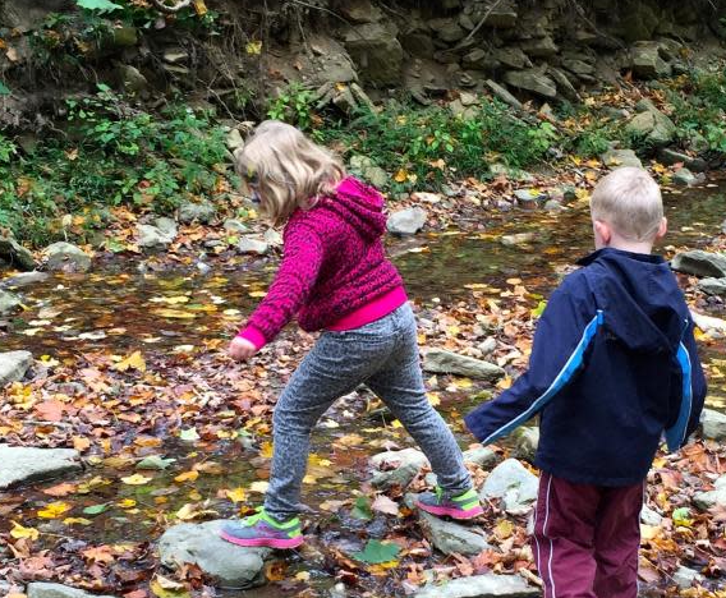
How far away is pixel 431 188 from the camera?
35.9 ft

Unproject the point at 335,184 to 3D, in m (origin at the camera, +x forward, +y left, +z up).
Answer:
(3.54, 0.09, 0.41)

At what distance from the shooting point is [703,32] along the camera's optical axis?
15650 mm

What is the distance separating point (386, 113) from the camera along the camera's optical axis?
11.7 metres

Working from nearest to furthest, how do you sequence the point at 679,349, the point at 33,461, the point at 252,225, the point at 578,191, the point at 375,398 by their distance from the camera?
the point at 679,349, the point at 33,461, the point at 375,398, the point at 252,225, the point at 578,191

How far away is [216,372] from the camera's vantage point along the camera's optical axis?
5.87 metres

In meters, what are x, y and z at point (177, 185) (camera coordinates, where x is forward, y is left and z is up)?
(9.72, 1.77, 1.08)

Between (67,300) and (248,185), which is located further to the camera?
(67,300)

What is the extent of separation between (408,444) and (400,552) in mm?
1075

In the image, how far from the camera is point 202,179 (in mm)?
9897

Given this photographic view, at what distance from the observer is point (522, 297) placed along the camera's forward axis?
7.46 metres

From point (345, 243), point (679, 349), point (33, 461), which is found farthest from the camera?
point (33, 461)

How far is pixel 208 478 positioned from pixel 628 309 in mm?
2421

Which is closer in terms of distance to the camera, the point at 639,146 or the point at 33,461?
the point at 33,461

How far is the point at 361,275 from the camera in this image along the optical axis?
3.58 metres

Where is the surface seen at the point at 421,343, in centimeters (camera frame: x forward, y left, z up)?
(624, -37, -28)

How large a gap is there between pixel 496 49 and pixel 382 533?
10.5 m

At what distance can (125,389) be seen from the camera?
18.4ft

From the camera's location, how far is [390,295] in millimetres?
3652

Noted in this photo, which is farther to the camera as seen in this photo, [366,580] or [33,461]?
[33,461]

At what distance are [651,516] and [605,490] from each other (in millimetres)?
1096

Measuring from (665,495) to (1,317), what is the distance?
484 cm

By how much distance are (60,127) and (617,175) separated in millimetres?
8270
